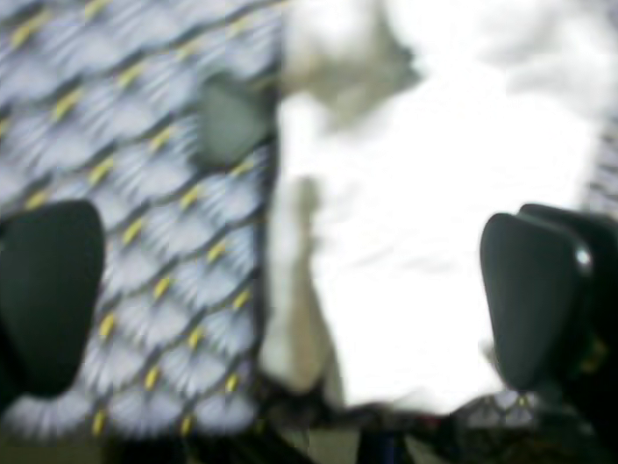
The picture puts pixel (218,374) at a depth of 0.211 m.
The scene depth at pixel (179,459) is 0.934 m.
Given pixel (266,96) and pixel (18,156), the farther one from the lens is pixel (266,96).
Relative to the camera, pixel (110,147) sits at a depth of 0.186 m.
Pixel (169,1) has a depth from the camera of 0.197 m.
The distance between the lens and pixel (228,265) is 0.213 m.
